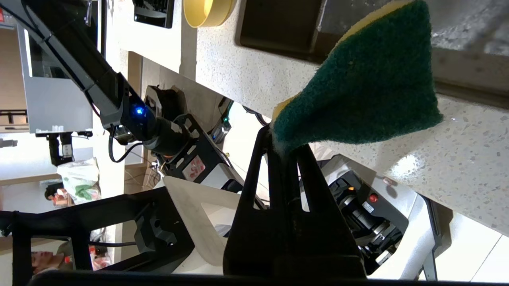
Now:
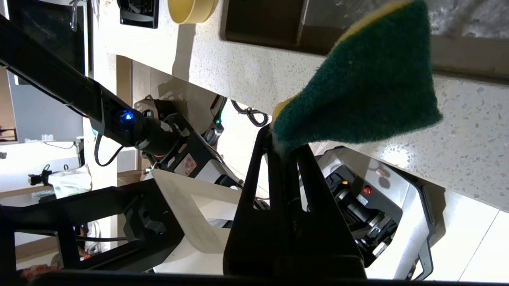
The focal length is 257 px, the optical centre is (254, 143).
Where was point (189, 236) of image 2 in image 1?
[199, 247]
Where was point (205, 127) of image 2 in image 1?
[212, 124]
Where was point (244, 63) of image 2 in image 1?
[258, 70]
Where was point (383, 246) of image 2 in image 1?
[386, 254]
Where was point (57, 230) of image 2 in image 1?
[70, 236]
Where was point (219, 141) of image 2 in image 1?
[225, 139]
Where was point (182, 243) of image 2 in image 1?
[192, 255]
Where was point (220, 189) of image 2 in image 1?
[228, 196]
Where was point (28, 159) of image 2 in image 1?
[38, 148]
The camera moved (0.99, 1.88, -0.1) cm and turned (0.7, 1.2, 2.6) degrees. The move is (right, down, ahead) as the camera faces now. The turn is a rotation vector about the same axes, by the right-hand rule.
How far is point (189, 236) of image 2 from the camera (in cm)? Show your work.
Same point in image 1: (199, 247)
Lens distortion: small
Without the rotation = (199, 247) rotated by (-0.7, -1.2, -2.6) degrees = (198, 254)
Shift in y = 254 − 236 = 18 px
Pixels from centre = 254 − 143 = 111 px
Depth = (focal length × move down − pixels from centre × move ahead) / shift = (257 × 1.88 − 111 × (-0.1)) / 18 = (483.16 − (-11.1)) / 18 = 494.26 / 18 = 27.5 cm
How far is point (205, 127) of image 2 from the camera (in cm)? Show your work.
Same point in image 1: (212, 124)
Lens distortion: small
Without the rotation = (212, 124) rotated by (-0.7, -1.2, -2.6) degrees = (206, 129)
Shift in y = 129 − 127 = 2 px, too small to triangulate
Depth by eye ≈ 214.4 cm
